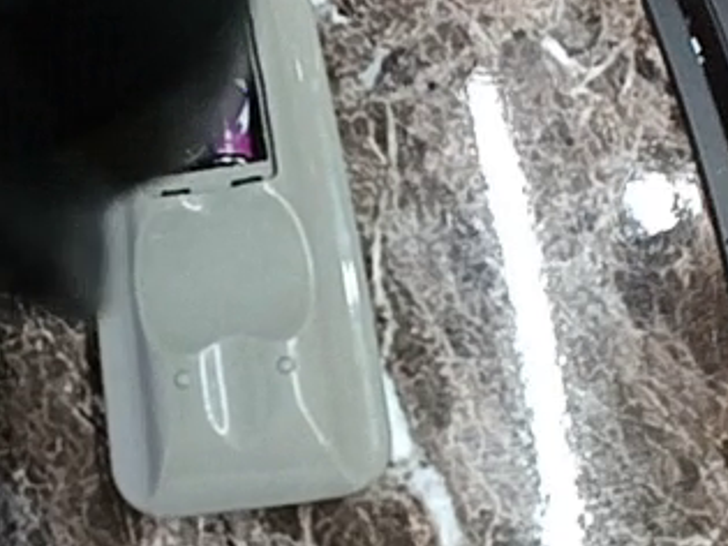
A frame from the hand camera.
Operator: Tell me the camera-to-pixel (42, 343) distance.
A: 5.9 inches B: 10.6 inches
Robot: A
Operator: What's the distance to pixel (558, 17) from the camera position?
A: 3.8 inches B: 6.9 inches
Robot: B
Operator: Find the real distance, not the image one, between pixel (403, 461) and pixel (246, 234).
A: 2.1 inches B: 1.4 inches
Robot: A
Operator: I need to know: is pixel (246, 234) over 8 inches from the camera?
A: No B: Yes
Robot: A
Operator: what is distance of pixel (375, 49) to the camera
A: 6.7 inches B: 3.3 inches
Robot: A
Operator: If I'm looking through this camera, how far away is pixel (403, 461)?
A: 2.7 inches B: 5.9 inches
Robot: B
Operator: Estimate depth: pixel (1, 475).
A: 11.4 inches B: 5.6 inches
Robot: B
